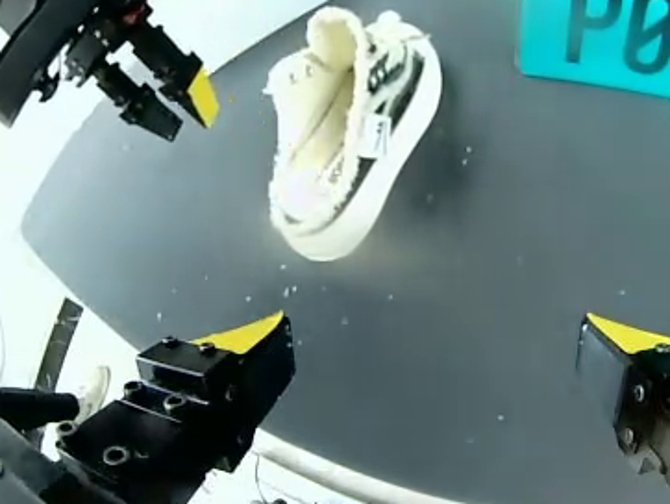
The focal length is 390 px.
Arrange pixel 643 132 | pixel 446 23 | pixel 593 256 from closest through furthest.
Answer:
pixel 593 256 < pixel 643 132 < pixel 446 23

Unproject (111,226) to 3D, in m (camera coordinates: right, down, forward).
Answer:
(-0.284, -0.017, 0.435)

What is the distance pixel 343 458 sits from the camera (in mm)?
240

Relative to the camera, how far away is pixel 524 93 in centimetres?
32.6

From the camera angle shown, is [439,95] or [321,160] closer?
[321,160]

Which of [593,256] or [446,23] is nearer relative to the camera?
[593,256]

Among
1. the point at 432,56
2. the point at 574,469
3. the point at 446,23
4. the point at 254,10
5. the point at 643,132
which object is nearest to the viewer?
the point at 574,469

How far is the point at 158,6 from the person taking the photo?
435 mm

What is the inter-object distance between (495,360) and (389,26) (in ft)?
0.979

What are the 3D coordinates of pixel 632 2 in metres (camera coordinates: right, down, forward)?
(0.241, -0.206, 0.206)

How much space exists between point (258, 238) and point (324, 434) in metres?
0.175

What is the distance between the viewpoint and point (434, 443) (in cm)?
22.5

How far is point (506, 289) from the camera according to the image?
25.2 centimetres

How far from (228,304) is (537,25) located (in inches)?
14.74

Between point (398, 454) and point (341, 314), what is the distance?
109 millimetres

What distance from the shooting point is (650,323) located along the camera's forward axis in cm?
20.0

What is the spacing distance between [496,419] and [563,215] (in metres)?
0.160

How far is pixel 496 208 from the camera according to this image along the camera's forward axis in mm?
283

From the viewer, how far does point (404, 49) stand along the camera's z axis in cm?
31.0

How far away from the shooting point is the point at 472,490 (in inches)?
8.00

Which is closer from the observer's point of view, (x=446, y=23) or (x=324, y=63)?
(x=324, y=63)

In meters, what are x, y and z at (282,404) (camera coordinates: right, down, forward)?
(-0.043, 0.111, 0.270)

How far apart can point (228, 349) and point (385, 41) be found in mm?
296
